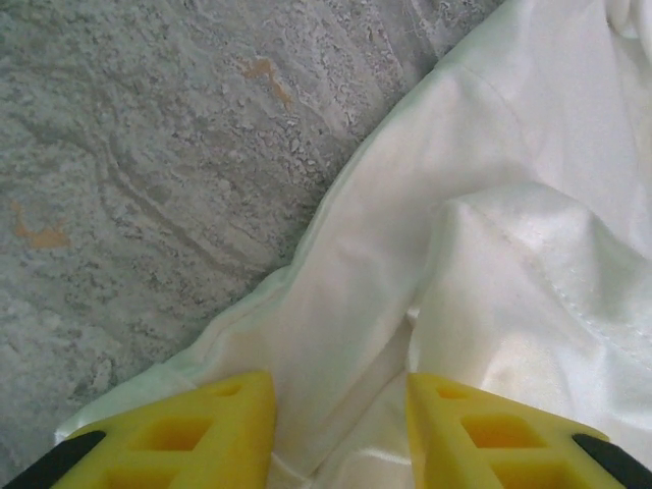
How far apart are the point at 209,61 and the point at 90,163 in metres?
0.037

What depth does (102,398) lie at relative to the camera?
79 mm

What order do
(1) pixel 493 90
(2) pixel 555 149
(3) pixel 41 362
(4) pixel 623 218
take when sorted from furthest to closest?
(4) pixel 623 218, (2) pixel 555 149, (1) pixel 493 90, (3) pixel 41 362

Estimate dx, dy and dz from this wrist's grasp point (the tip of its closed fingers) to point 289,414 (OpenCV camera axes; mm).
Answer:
(-11, 5, 1)

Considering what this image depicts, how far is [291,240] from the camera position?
0.333ft

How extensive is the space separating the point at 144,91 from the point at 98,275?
0.042 m

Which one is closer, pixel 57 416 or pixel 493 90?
pixel 57 416

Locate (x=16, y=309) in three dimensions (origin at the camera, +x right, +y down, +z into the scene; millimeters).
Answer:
(-60, 12, 76)

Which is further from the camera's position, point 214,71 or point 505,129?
point 505,129

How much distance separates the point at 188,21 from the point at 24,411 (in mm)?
90

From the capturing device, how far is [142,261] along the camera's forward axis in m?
0.086

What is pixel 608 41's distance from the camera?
6.44 inches

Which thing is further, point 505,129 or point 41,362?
point 505,129

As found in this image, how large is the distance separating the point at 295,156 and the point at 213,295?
0.134ft

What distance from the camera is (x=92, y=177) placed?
3.27 inches

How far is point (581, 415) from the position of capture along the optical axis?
11.9cm

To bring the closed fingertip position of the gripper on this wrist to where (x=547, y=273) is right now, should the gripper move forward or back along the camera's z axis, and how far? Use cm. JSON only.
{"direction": "forward", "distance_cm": 2.3}

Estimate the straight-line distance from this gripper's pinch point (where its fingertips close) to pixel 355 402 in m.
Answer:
0.010

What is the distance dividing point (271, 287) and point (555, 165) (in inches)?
4.32

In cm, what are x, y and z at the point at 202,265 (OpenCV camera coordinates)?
(-2.9, 0.5, 9.1)

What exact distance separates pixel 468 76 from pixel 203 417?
112 mm

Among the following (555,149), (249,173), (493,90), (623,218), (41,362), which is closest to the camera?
(41,362)

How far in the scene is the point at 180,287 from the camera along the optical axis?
0.089 meters

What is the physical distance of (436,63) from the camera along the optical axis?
0.421 ft

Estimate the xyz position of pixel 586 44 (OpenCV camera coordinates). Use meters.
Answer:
(0.100, -0.079, 0.155)

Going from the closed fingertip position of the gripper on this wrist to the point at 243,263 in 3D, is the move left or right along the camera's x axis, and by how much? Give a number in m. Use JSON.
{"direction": "left", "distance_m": 0.022}

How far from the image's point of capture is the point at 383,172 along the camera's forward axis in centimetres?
10.9
